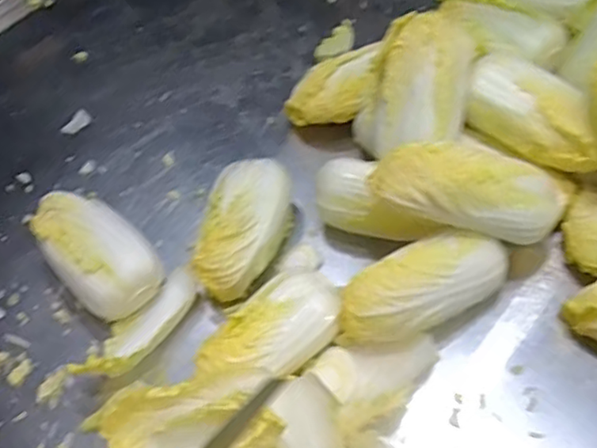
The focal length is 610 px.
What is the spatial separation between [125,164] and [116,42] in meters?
0.217

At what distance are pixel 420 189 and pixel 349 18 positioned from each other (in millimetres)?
390

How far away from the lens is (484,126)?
1.824ft

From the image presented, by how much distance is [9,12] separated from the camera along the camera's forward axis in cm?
86.3

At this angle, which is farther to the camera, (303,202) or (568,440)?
(303,202)

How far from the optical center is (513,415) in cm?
49.5

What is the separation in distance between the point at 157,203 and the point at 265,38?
27.9 cm

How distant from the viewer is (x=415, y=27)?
0.540 metres

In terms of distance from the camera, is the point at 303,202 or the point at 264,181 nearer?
the point at 264,181

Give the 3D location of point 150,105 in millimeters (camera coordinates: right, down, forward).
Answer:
(-178, -142, 735)

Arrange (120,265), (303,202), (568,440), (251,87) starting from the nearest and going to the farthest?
(568,440) → (120,265) → (303,202) → (251,87)

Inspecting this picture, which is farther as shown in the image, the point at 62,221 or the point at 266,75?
the point at 266,75

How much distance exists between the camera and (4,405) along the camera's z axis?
0.535 metres

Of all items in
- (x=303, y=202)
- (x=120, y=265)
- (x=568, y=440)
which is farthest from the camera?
(x=303, y=202)

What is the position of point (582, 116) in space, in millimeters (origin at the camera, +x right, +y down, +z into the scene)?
(242, -91, 520)

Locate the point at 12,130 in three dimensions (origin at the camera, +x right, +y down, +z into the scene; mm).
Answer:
(-337, -111, 720)

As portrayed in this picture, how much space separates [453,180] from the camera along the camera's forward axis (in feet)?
1.580

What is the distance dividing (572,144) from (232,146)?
0.350 metres

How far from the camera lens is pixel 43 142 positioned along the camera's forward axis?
0.707 meters

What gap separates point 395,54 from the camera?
1.784ft

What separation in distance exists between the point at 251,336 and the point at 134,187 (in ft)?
0.841

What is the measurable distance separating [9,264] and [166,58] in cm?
32.4

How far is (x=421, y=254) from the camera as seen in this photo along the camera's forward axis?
0.501 metres
